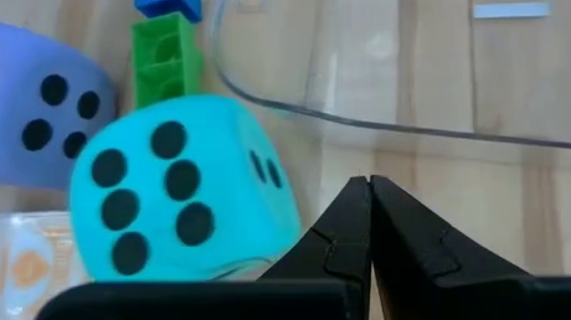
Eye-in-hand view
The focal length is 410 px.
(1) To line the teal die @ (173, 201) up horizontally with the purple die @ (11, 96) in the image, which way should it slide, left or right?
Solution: Left
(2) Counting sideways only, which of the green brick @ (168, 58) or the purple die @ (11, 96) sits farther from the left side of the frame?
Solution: The green brick
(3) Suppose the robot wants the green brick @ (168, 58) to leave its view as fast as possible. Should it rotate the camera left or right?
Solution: Right
